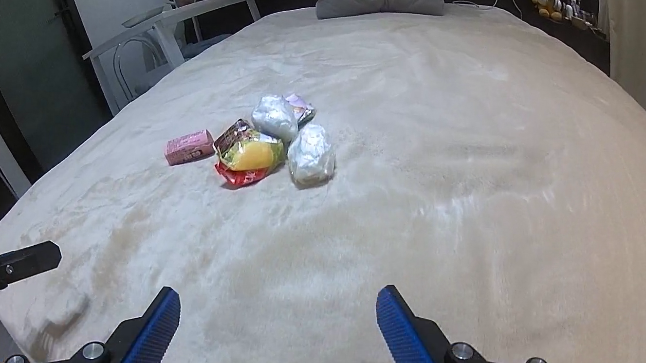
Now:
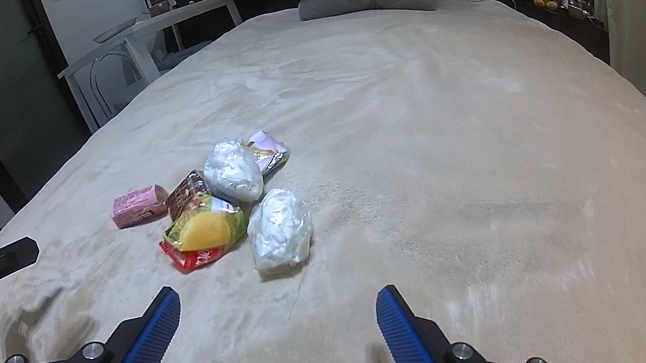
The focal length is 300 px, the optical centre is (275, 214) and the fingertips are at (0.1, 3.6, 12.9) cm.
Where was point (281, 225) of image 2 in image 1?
[315, 145]
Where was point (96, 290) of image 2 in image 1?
[152, 206]
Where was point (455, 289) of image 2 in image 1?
[442, 198]
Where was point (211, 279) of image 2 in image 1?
[257, 190]
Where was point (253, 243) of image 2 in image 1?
[293, 162]
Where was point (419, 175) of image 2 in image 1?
[415, 127]
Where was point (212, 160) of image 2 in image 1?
[260, 106]
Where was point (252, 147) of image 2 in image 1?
[288, 104]
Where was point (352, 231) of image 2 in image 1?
[364, 160]
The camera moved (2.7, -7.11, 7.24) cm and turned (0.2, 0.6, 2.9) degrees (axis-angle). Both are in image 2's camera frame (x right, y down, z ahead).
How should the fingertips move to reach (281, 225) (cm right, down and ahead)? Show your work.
Same point in image 1: (315, 145)
Lens distortion: small
Without the rotation = (315, 145) rotated by (-0.2, -0.6, -2.9) degrees = (308, 144)
Shift in y = 144 - 225 = -81 px
Pixels from centre = 144 - 214 = -70 px
Depth = (focal length * move down - pixels from centre * move ahead) / shift = (300 * (-7.11) - (-70) * 7.24) / (-81) = (-2133 - (-506.8)) / (-81) = -1626.2 / (-81) = 20.1 cm
Right of the camera = (x - centre x) * depth / focal length = (281 - 275) * 20.1 / 300 = 0.4 cm
Down from the camera = (y - centre y) * depth / focal length = (225 - 214) * 20.1 / 300 = 0.7 cm
From the fingertips = (right, down, depth) - fingertips = (0.4, 0.7, 20.1) - (0.1, 3.6, 12.9) = (0.3, -2.9, 7.2) cm
Is that point where the fingertips would close? no
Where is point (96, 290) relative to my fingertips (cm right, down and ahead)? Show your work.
Same point in image 1: (152, 206)
Lens distortion: too large to triangulate
Estimated depth ≈ 23.8 cm
Right of the camera ≈ -16.8 cm
Down from the camera ≈ 7.2 cm
From the fingertips = (right, down, depth) - fingertips = (-16.8, 7.2, 23.8) - (0.1, 3.6, 12.9) = (-16.9, 3.6, 10.9) cm
Is that point where the fingertips would close? no
